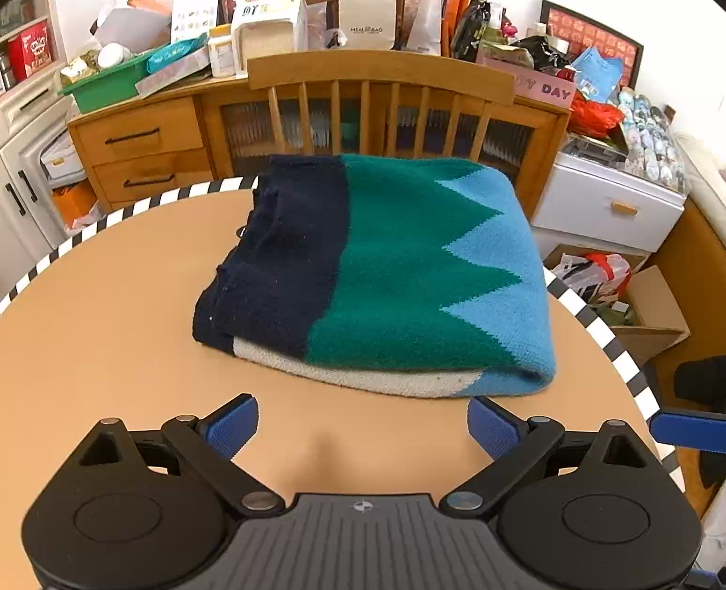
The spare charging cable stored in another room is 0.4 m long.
Which of the wooden chair at (383, 79) and the spot at pixel (312, 187) is the camera farther from?
the wooden chair at (383, 79)
How much is the distance from the round tan table at (103, 345) to the cluttered wooden sideboard at (145, 145)?
roughly 64.9 centimeters
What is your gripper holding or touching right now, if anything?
My gripper is open and isn't holding anything.
Which is nearer to us in this shot, the spot at pixel (368, 82) or the round tan table at (103, 345)?
the round tan table at (103, 345)
what is the distance from camera to the cluttered wooden sideboard at (145, 145) minus the distance to the spot at pixel (276, 97)
roughly 13.1 centimeters
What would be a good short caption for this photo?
Folded colourful knitwear on a round table
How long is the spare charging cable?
The spare charging cable is 0.4 m long.
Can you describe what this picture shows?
A folded knit item in navy, green and blue lies on a round tan table with a black-and-white edge, with my open gripper in front and a wooden chair and cluttered cabinets behind.
